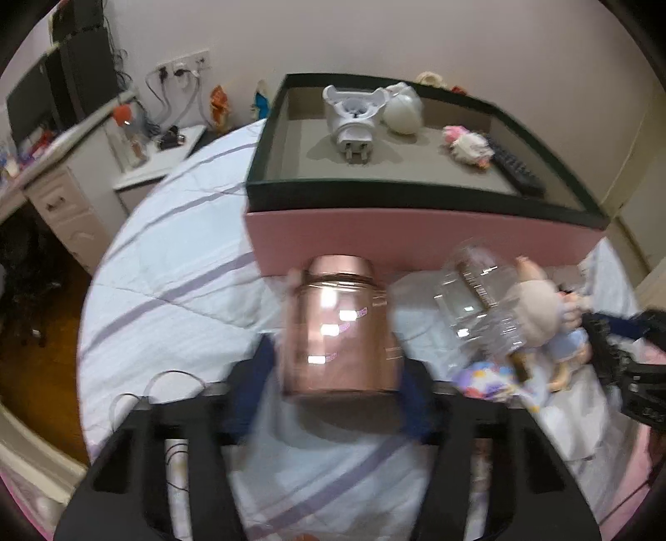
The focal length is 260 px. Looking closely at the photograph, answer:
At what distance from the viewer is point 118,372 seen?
0.318 feet

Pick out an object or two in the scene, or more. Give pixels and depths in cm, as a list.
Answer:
- striped bedsheet [175,286]: 13.0 cm
- rose-gold canister [339,328]: 8.8 cm
- pink storage box [416,239]: 12.2 cm

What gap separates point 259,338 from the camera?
0.342 feet

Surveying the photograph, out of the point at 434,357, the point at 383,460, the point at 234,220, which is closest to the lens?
the point at 383,460

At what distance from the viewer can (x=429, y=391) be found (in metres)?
0.075

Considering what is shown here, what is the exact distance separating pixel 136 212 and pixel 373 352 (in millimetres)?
218

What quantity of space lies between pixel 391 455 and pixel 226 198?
0.624 feet

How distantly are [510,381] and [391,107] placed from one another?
10.01 inches

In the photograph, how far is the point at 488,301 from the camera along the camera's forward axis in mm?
104

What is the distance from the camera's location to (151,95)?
27.51 inches

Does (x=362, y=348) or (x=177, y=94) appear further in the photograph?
(x=177, y=94)

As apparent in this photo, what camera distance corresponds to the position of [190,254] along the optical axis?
0.472ft

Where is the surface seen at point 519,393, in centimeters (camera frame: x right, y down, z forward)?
(8.9, 5.5, 8.3)

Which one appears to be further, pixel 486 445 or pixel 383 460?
pixel 383 460

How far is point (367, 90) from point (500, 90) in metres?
1.238

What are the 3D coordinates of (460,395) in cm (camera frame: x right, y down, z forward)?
(4.5, 4.1, 7.1)

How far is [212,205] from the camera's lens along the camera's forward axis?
170mm

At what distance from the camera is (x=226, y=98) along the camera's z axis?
78.6cm
